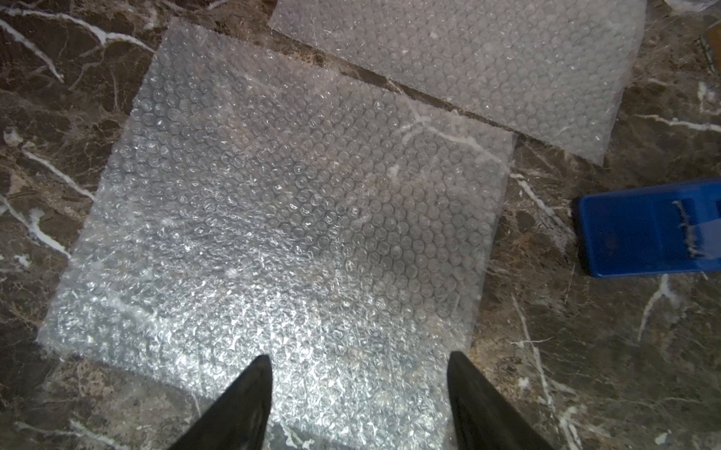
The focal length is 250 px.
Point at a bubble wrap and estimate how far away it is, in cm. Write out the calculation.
Position in the image: (291, 221)
Edge pixels: (101, 179), (477, 304)
Size in pixels = sqrt((477 - 101)^2 + (304 - 179)^2) = 396 px
True size: about 31.0 cm
Distance from the camera = focal length * true size / size in pixels = 250 * 31.0 / 396 = 19.6 cm
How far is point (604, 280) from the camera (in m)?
0.206
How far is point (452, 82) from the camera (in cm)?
21.7
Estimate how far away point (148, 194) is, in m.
0.198
